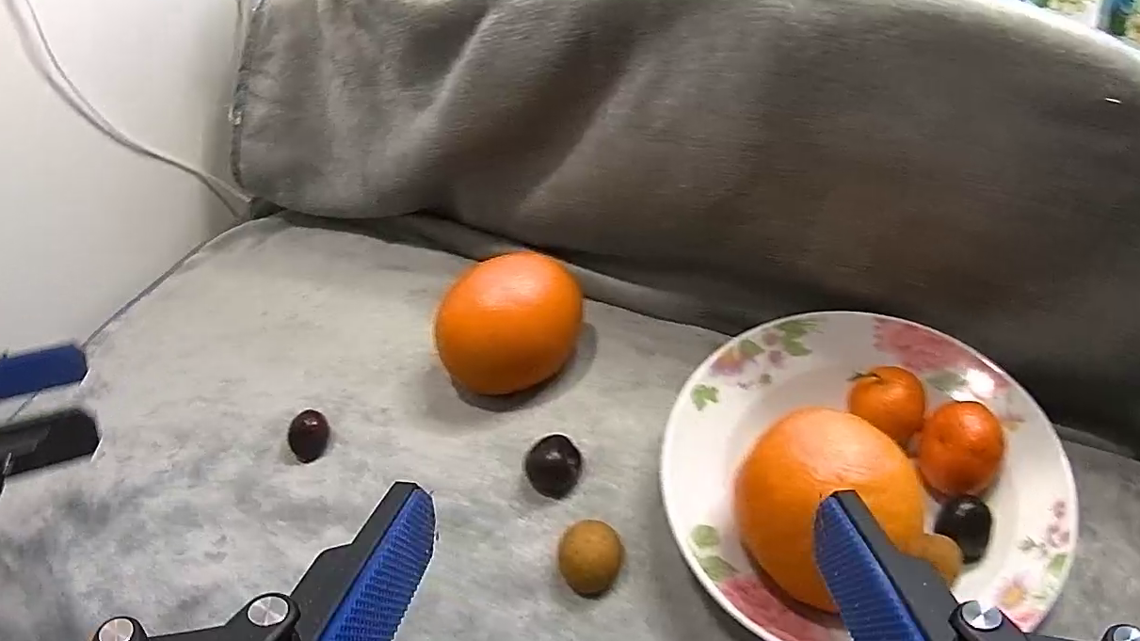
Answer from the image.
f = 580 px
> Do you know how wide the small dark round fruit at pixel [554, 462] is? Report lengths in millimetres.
Approximately 24 millimetres.
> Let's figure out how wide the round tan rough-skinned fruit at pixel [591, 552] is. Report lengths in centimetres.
Approximately 2.3 centimetres.
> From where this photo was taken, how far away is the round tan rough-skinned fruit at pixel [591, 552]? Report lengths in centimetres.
Approximately 19.6 centimetres.
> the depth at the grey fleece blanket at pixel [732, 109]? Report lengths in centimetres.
Approximately 23.3 centimetres.
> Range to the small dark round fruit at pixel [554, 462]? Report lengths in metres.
Approximately 0.230 metres.
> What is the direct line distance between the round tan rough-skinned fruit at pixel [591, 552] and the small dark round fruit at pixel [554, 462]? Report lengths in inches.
Approximately 1.8 inches.
